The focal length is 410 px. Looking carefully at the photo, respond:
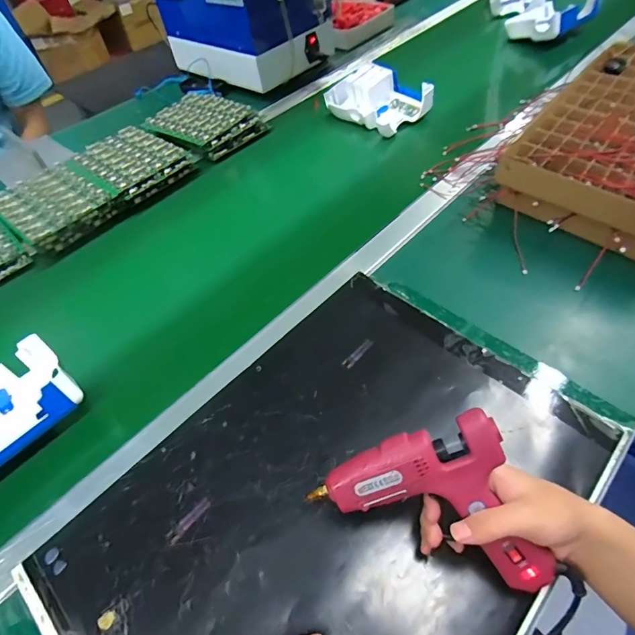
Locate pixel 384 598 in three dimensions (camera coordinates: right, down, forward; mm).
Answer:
(57, 238, 352)

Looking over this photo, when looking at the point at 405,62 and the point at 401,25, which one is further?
the point at 405,62

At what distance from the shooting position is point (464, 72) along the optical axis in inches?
53.03

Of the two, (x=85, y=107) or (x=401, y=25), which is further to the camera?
(x=85, y=107)

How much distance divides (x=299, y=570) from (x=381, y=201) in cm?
85.4

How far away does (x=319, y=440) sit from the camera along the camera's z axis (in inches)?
17.08

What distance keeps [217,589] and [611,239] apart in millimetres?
619

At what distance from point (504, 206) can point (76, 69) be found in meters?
2.37

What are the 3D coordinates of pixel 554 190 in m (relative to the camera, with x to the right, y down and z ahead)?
(0.314, -0.169, 0.549)

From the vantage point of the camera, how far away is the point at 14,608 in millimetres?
368

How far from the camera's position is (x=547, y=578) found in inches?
12.90

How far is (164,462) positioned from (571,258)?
1.884 feet

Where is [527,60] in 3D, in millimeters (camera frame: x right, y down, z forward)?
(511, -626, 1009)

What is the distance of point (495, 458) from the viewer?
321 millimetres

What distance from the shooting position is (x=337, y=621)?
1.137 ft

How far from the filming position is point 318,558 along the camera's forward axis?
1.227 feet

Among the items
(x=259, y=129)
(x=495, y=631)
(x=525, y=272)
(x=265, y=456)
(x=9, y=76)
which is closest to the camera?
(x=495, y=631)

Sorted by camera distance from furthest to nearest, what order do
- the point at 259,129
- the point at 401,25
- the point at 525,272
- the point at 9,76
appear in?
the point at 401,25 > the point at 9,76 > the point at 259,129 > the point at 525,272

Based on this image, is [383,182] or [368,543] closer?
[368,543]

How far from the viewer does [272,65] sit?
0.87 m

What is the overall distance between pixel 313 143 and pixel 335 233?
9.22 inches

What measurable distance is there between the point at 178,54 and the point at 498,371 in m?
1.06

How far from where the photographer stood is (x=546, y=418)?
0.43 metres
